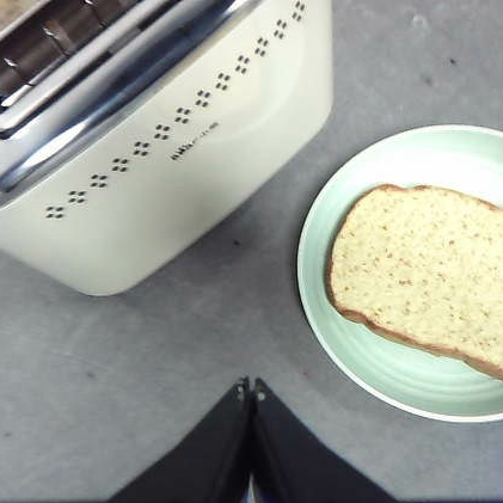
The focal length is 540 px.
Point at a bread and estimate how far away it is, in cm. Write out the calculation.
Location: (449, 274)
Edges: (427, 350), (460, 192)
Size in the image = sqrt((460 - 427)^2 + (350 - 192)^2) = 161 px
Actual size: about 11.2 cm
Depth = focal length * actual size / size in the image = 540 * 11.2 / 161 = 37.6 cm
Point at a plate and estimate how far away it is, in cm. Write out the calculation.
Location: (495, 166)
Edges: (459, 126), (459, 421)
Size in the image = 421 - 126 = 295 px
Actual size: about 20.0 cm
Depth = focal length * actual size / size in the image = 540 * 20.0 / 295 = 36.6 cm
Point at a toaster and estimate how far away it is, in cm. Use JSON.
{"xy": [91, 137], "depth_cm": 24.3}
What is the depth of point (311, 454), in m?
0.09
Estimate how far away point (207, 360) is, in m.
0.39
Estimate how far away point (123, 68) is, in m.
0.24
